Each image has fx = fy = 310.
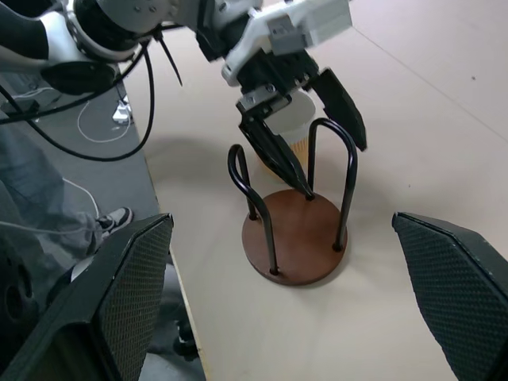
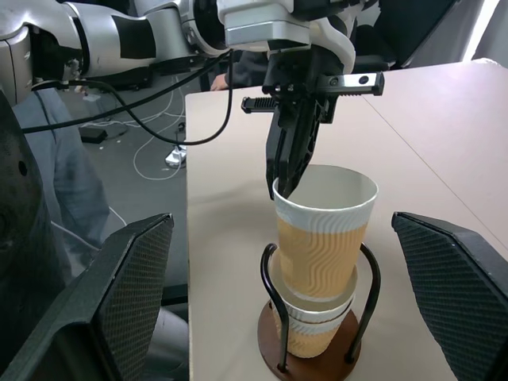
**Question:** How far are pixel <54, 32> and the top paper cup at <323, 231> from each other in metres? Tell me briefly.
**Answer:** Around 0.266 m, point to point.

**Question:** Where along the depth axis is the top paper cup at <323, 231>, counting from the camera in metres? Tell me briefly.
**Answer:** Its depth is about 0.186 m.

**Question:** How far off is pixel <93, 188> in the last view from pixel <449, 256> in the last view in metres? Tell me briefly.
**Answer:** They're about 0.926 m apart.

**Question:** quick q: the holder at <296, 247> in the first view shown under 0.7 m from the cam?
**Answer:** yes

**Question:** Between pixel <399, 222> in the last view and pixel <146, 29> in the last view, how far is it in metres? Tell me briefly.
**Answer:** About 0.303 m, straight-line.

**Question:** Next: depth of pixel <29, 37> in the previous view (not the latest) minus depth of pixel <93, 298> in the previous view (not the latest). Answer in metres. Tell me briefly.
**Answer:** It's 0.216 m deeper.

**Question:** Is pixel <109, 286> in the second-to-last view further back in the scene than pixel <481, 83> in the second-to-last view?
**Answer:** no

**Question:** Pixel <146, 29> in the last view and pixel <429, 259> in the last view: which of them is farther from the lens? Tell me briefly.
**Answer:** It's pixel <146, 29> in the last view.

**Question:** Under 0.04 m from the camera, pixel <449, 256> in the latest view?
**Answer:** no

